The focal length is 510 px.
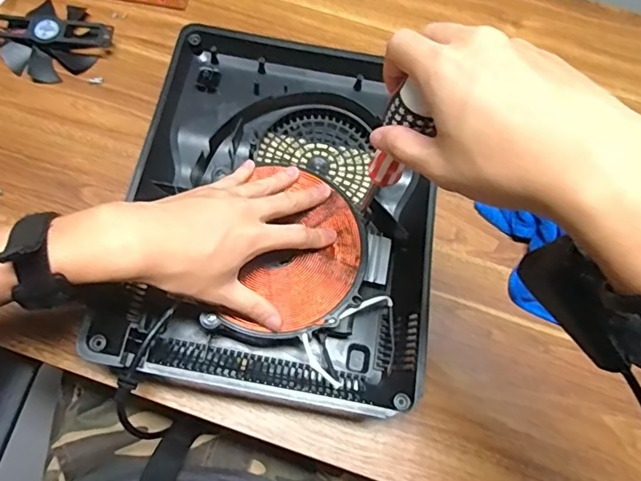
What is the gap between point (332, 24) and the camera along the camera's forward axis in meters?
0.61

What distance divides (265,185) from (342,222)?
7.6cm

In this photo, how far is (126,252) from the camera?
12.94 inches

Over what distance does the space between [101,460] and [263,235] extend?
35.0 cm

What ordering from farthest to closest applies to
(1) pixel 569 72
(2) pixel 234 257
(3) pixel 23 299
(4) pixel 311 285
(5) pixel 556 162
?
(4) pixel 311 285 > (2) pixel 234 257 > (3) pixel 23 299 > (1) pixel 569 72 > (5) pixel 556 162

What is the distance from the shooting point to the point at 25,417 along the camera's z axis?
63.2 centimetres

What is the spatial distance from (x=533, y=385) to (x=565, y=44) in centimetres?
41.1

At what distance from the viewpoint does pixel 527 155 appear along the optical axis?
225 mm

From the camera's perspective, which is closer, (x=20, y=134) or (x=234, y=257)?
(x=234, y=257)

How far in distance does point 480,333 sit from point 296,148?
253 mm

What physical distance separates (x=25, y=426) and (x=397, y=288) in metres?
0.52

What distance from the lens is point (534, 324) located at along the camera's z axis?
19.51 inches

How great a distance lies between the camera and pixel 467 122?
24.1cm

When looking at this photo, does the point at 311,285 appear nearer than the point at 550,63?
No

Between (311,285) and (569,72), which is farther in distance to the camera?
(311,285)

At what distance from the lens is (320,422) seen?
1.455 ft

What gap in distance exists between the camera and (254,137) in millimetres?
501

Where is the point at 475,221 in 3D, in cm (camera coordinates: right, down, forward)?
(15.8, -2.0, 53.3)

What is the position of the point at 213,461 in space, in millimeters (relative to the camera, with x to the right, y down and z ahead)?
(-116, 239, 543)

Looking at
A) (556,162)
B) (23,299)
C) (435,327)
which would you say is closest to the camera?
(556,162)

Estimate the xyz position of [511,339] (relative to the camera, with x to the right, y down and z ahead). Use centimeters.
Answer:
(17.7, 9.3, 48.9)

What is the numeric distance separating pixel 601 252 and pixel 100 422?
0.53m

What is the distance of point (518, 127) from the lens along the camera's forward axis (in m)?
0.23
